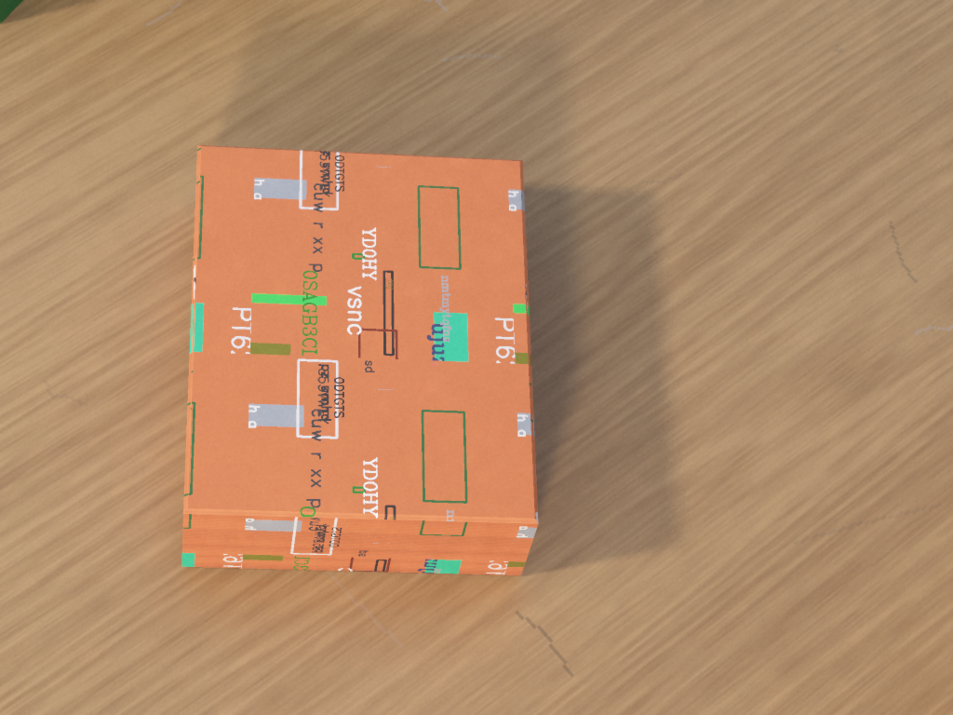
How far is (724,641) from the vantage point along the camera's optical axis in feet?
1.598

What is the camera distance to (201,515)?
1.505ft

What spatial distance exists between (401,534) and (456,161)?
8.6 centimetres

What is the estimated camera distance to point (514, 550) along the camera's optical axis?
47.7 centimetres

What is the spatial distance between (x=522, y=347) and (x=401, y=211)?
40 mm

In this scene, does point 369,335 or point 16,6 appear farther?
point 16,6

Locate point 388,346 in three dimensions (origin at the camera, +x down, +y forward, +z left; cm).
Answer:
(-0.2, 48.1, 1.8)

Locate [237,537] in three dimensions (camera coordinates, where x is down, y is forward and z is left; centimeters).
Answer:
(3.6, 46.8, 4.8)

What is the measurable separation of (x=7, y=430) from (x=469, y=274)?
10.2 cm

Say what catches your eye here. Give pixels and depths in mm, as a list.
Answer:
- box [359,364]: 478 mm

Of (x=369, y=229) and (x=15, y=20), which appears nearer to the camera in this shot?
(x=369, y=229)

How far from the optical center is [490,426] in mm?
475

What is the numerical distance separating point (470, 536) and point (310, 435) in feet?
0.124

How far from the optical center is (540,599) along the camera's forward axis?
19.16 inches

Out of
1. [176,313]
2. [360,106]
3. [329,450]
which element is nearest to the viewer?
[329,450]

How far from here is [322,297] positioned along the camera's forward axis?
1.591 feet

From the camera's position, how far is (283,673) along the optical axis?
0.472 meters

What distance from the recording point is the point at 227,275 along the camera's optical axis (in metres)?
0.485
